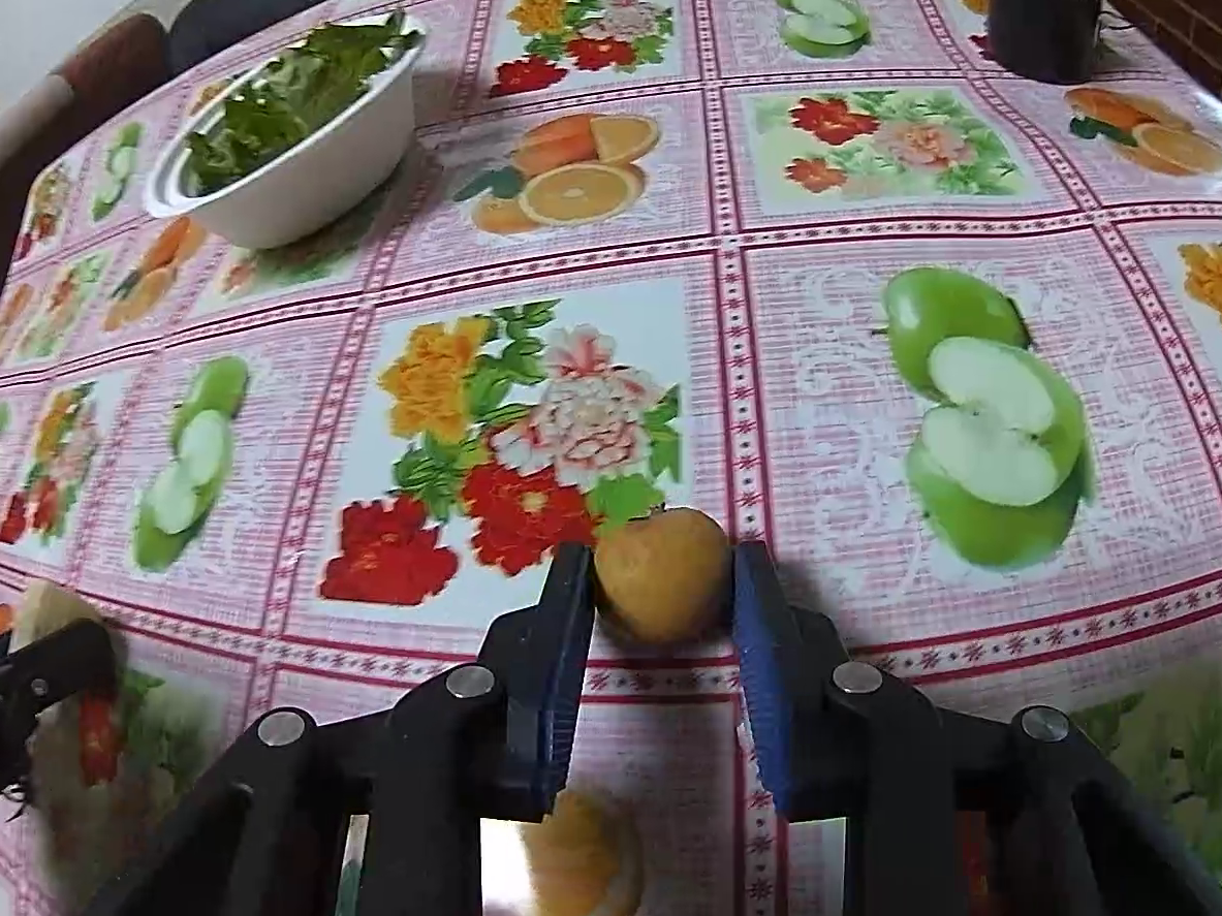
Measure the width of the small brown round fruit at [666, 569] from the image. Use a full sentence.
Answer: Side to side, the width of the small brown round fruit at [666, 569] is about 0.024 meters.
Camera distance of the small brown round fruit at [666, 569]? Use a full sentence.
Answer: The scene depth at the small brown round fruit at [666, 569] is 0.112 meters.
